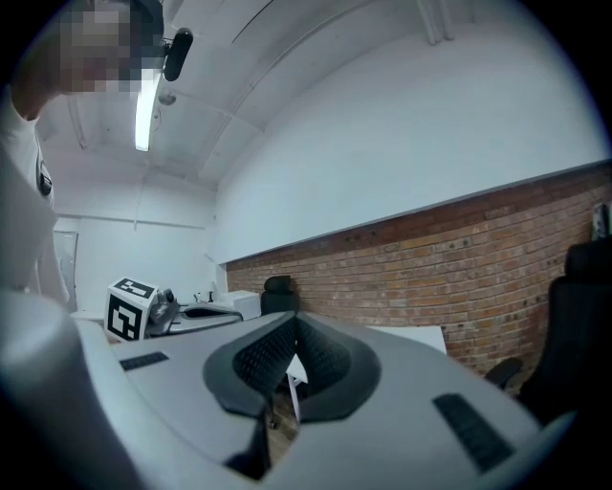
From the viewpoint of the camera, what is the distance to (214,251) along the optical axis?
228.3cm

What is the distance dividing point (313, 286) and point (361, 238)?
541mm

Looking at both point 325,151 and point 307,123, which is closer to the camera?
point 325,151

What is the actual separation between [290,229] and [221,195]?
75.15 inches

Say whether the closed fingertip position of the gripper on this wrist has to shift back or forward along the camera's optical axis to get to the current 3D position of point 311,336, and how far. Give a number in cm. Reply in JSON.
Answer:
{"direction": "back", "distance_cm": 1.8}

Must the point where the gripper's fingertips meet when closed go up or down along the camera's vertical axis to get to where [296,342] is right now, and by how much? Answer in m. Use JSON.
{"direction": "down", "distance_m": 0.022}

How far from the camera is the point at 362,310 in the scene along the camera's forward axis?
0.873m

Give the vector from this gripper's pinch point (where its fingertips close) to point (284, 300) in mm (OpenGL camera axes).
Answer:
(-160, -428, -1055)

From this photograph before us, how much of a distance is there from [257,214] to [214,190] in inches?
69.48

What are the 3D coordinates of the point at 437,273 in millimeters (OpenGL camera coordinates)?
(724, -161, -617)

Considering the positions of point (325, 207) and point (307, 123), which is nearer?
point (325, 207)

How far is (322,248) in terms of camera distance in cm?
111.2

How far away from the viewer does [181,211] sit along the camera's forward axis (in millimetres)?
1956

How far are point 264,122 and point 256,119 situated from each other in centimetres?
11.0

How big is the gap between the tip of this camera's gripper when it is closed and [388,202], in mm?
793

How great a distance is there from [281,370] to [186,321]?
0.628ft

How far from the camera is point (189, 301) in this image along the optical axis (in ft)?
5.902

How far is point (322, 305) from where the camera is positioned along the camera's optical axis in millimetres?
1071

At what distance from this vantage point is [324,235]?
1.098 metres

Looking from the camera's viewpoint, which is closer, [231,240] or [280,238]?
[280,238]

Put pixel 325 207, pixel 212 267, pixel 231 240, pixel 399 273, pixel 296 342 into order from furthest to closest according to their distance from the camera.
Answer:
1. pixel 212 267
2. pixel 231 240
3. pixel 325 207
4. pixel 399 273
5. pixel 296 342

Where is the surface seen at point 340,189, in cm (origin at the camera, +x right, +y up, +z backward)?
(23.3, 35.0, -87.8)

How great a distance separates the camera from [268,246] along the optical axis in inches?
52.23

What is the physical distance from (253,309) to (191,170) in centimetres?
253.1

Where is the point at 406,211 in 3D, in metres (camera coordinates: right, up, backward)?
(0.529, 0.164, -0.649)

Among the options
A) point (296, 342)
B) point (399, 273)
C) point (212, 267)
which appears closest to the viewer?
point (296, 342)

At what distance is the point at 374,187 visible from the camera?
0.744m
